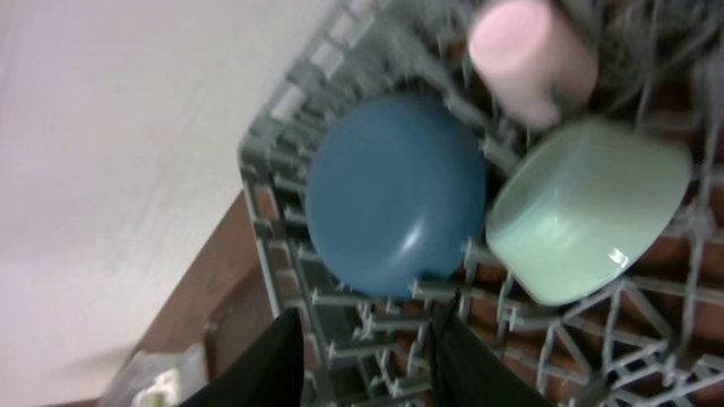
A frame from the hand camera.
### would 300 millimetres of forward travel leave the gripper short of the pink cup
(Y/N)
N.

### What is the Euclidean distance from the gripper fingertips to the bowl at pixel [396, 187]? Use millimetres. Number only.
208

### Which way is the pink cup from the fingertips, left or right, and how far? Use millimetres.
right by 111

